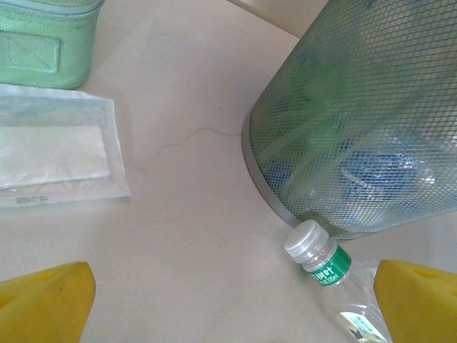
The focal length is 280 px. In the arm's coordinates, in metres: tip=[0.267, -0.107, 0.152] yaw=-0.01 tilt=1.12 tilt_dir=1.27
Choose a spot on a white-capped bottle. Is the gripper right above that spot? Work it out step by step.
White-capped bottle: pixel (345, 278)
Going straight down, the gripper lands at: (135, 318)
Gap right in the picture ≈ 0.168 m
Gap up in the picture ≈ 0.035 m
Picture right, in the arm's axes = (cos(yaw), sin(yaw)) = (cos(-0.01), sin(-0.01)) = (1.000, -0.010)
Picture up, in the arm's axes = (-sin(yaw), cos(yaw)) = (0.010, 1.000)
Move = gap right * picture right + gap up * picture up = 0.168 * (1.000, -0.010) + 0.035 * (0.010, 1.000) = (0.168, 0.033) m
Target = tip + move = (0.267, -0.107) + (0.168, 0.033) = (0.435, -0.074) m
Distance to move = sqrt(0.168^2 + 0.033^2) = 0.171 m
Lined up (within 0.02 m)? 0.171 >= 0.02, so no
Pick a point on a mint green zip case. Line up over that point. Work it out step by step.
Mint green zip case: pixel (46, 35)
Going straight down, the gripper lands at: (135, 318)
Gap right in the picture ≈ -0.107 m
Gap up in the picture ≈ 0.166 m
Picture right, in the arm's axes = (cos(yaw), sin(yaw)) = (cos(-0.01), sin(-0.01)) = (1.000, -0.010)
Picture up, in the arm's axes = (-sin(yaw), cos(yaw)) = (0.010, 1.000)
Move = gap right * picture right + gap up * picture up = -0.107 * (1.000, -0.010) + 0.166 * (0.010, 1.000) = (-0.105, 0.167) m
Target = tip + move = (0.267, -0.107) + (-0.105, 0.167) = (0.162, 0.060) m
Distance to move = sqrt((-0.105)^2 + 0.167^2) = 0.197 m
Lined up to begin with (within 0.02 m)? 0.197 >= 0.02, so no
